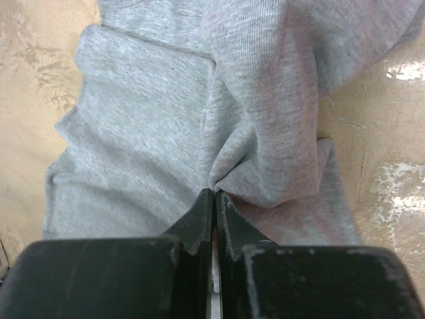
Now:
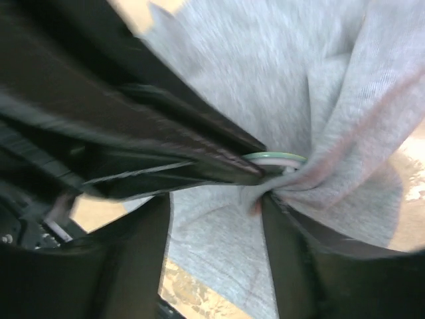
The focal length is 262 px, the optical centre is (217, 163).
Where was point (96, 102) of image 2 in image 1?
out of view
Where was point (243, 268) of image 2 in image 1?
out of view
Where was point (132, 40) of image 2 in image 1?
moved
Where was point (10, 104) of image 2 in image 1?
out of view
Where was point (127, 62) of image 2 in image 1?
out of view
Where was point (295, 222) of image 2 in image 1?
on the gripper
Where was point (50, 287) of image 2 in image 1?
on the gripper
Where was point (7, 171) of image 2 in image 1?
out of view
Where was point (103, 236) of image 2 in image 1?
on the gripper
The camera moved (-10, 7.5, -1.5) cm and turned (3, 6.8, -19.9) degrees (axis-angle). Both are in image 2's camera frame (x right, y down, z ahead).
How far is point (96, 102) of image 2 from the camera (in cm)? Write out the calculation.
Match in image 1: out of view, so can't triangulate
Estimated depth ≈ 7.7 cm
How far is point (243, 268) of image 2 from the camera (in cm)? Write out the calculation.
Match in image 1: out of view, so can't triangulate
Estimated depth ≈ 24.6 cm
